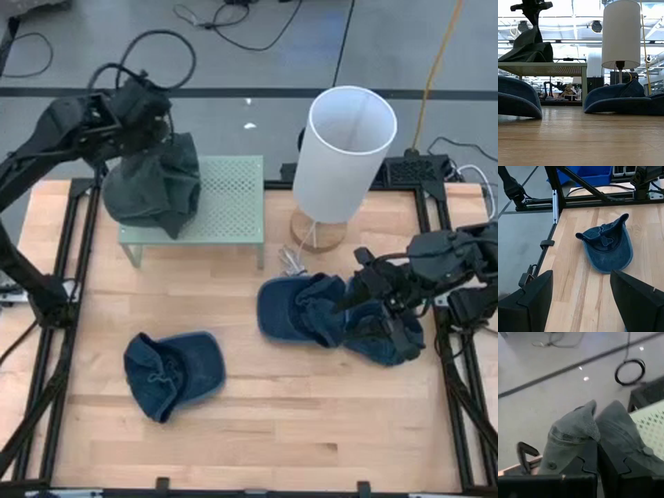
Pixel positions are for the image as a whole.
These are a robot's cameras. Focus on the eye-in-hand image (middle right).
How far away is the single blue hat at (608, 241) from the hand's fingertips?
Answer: That's about 44.9 centimetres.
